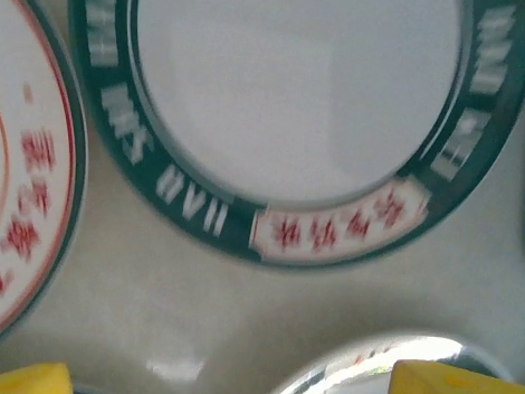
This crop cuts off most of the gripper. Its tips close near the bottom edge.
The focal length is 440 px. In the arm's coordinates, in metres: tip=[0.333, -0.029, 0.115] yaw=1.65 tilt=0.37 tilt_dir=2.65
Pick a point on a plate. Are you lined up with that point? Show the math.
Plate: at (305, 103)
Spot straight below the gripper: (181, 269)
Offset right in the image: about 0.052 m
Offset up in the image: about 0.068 m
Image right, in the arm's axes = (cos(yaw), sin(yaw)) = (cos(1.65), sin(1.65)) = (-0.079, 0.997)
Image up, in the arm's axes = (-sin(yaw), cos(yaw)) = (-0.997, -0.079)
Move = offset right * image right + offset up * image up = 0.052 * (-0.079, 0.997) + 0.068 * (-0.997, -0.079) = (-0.072, 0.046) m
Target = tip + move = (0.333, -0.029) + (-0.072, 0.046) = (0.261, 0.017) m
Length of the move = sqrt((-0.072)^2 + 0.046^2) = 0.085 m
Lined up (within 0.02 m)? 0.085 >= 0.02, so no
